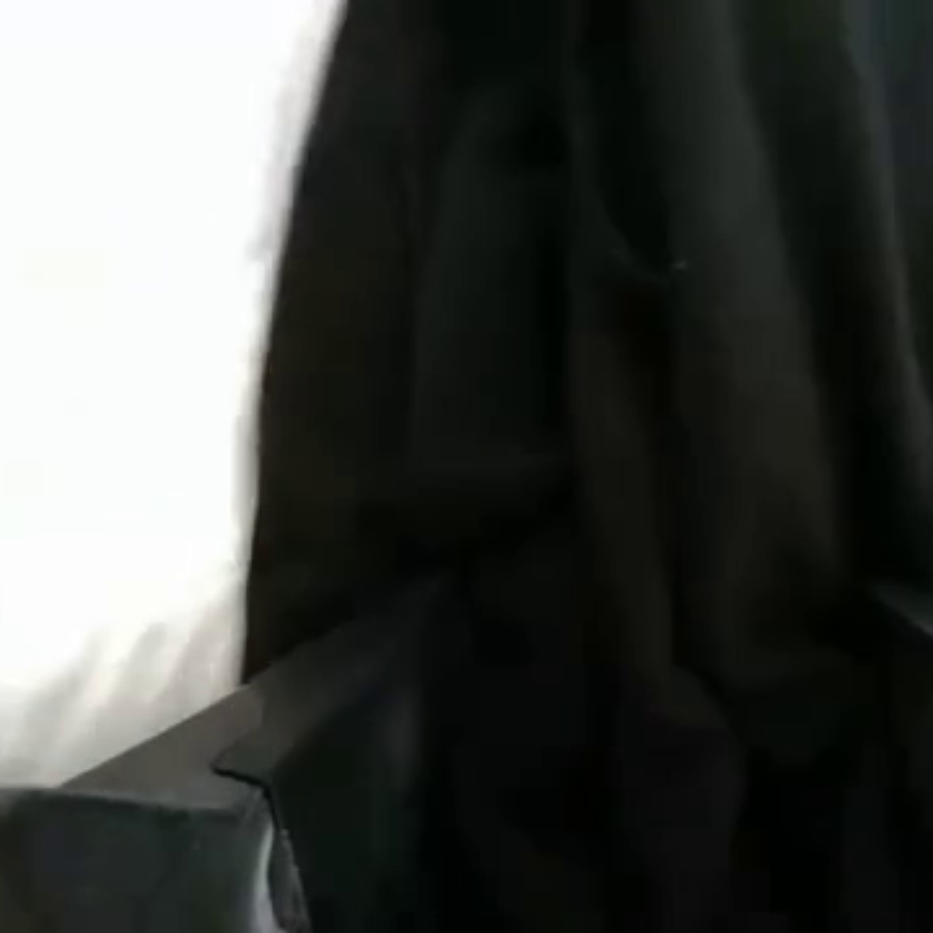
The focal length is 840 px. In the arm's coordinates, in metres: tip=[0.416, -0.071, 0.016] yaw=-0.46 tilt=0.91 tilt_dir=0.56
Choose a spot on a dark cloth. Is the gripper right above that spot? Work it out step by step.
Dark cloth: at (773, 444)
Going straight down, the gripper lands at: (647, 621)
Gap right in the picture ≈ 0.002 m
Gap up in the picture ≈ 0.018 m
Picture right, in the arm's axes = (cos(yaw), sin(yaw)) = (cos(-0.46), sin(-0.46)) = (0.896, -0.444)
Picture up, in the arm's axes = (-sin(yaw), cos(yaw)) = (0.444, 0.896)
Move = gap right × picture right + gap up × picture up = 0.002 × (0.896, -0.444) + 0.018 × (0.444, 0.896) = (0.010, 0.015) m
Goal = tip + move = (0.416, -0.071) + (0.010, 0.015) = (0.426, -0.056) m
Distance to move = √(0.010² + 0.015²) = 0.018 m
Lined up (within 0.02 m)? 0.018 < 0.02, so yes
